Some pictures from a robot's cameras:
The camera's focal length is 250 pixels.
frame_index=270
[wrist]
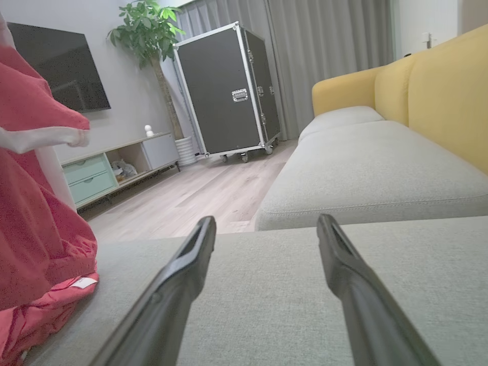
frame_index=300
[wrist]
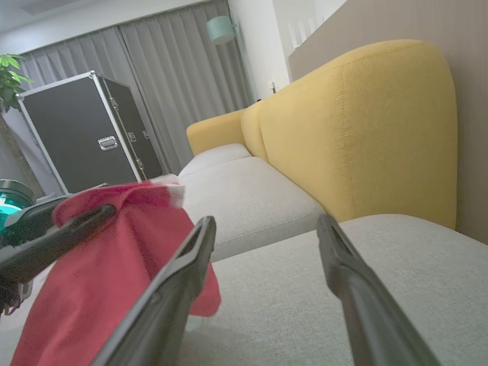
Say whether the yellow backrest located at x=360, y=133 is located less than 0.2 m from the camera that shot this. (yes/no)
no

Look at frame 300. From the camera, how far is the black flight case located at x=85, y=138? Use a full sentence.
Relative to the camera, the black flight case located at x=85, y=138 sits at a depth of 2.42 m.

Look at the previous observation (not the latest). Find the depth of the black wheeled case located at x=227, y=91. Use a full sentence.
Seen from the camera, the black wheeled case located at x=227, y=91 lies at a depth of 2.61 m.

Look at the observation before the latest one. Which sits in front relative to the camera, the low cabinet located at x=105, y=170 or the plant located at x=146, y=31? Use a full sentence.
Between the low cabinet located at x=105, y=170 and the plant located at x=146, y=31, the one that comes first in depth is the low cabinet.

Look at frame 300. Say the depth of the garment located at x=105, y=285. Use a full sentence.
The camera is separated from the garment located at x=105, y=285 by 0.18 m.

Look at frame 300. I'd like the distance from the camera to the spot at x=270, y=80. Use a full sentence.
The spot at x=270, y=80 appears at a camera distance of 2.26 m.

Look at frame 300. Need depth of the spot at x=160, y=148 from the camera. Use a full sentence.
The distance between the lens and the spot at x=160, y=148 is 3.57 m.

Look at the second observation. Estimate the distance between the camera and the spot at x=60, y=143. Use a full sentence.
Measured from the camera, the spot at x=60, y=143 is 2.41 m away.

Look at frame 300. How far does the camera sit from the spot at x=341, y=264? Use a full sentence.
In camera coordinates, the spot at x=341, y=264 has a depth of 0.08 m.

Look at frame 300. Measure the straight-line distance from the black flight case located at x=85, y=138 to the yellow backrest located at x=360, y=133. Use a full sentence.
A string stretched from the black flight case located at x=85, y=138 to the yellow backrest located at x=360, y=133 would measure 2.56 m.

